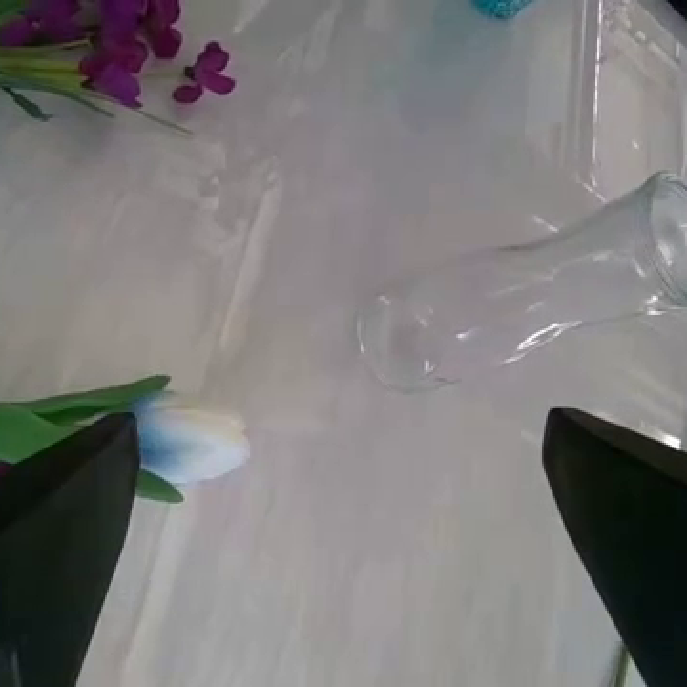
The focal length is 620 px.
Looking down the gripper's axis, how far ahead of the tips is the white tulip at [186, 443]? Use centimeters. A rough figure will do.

10 cm

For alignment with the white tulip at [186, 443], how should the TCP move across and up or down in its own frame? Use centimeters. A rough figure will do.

left 4 cm and down 6 cm

